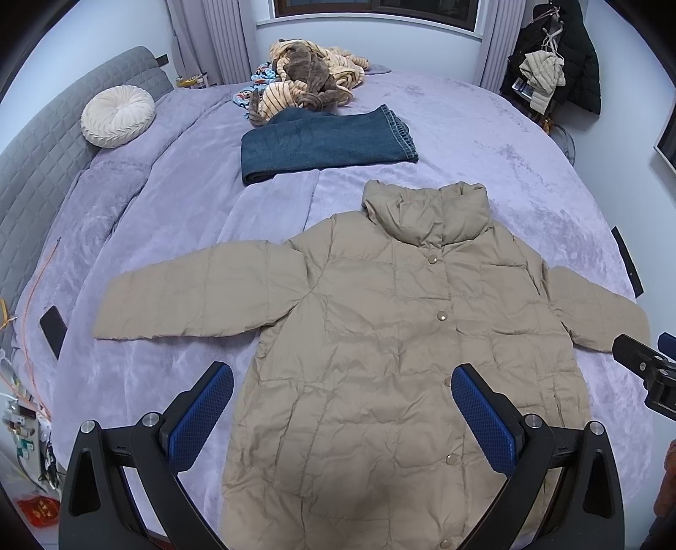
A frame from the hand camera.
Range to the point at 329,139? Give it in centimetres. about 56.9 centimetres
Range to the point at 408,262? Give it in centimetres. about 40.6 centimetres
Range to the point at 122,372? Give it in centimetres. about 31.4 centimetres
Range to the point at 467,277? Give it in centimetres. about 38.6 centimetres
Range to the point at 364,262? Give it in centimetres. about 40.4 centimetres
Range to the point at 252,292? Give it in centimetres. about 36.2 centimetres
